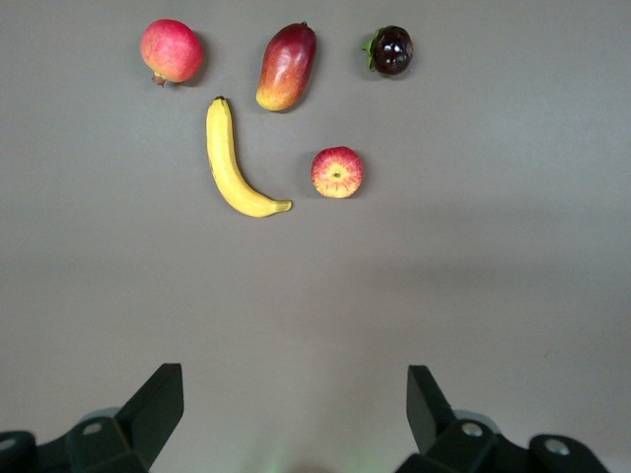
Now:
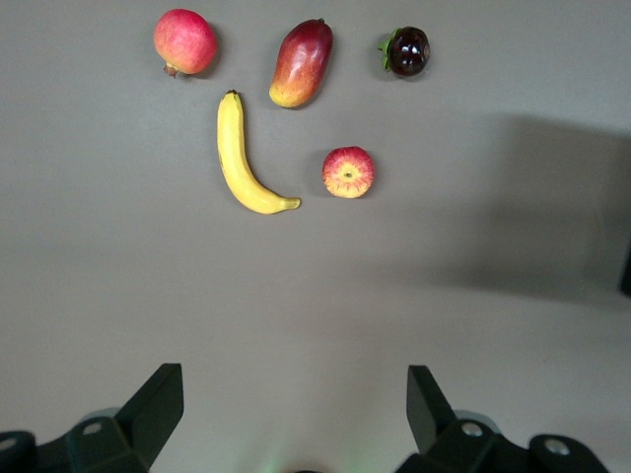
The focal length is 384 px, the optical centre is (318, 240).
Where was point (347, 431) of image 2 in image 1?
[348, 432]
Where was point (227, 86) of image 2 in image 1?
[215, 92]
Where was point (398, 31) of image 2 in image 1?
[381, 30]
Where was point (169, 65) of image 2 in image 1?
[156, 74]
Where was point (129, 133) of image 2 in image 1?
[122, 142]
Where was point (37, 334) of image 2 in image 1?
[40, 343]
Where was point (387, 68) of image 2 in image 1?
[372, 68]
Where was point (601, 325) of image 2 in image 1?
[601, 319]
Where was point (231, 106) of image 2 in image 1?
[219, 112]
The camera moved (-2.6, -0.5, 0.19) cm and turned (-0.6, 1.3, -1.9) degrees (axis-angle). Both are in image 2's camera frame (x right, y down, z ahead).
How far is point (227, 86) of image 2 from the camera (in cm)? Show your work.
Match in image 1: (215, 92)
Lens distortion: small
With the camera's turn undone = (215, 92) rotated by (0.6, -1.3, 1.9) degrees = (210, 83)
Parallax in x = 210 - 227 = -17 px
Pixels from centre = 210 - 318 = -108 px
Depth = (focal length × move right - pixels from centre × move ahead) / parallax = (384 × (-2.6) - (-108) × 0.19) / (-17) = (-998.4 - (-20.52)) / (-17) = -977.88 / (-17) = 57.5 cm
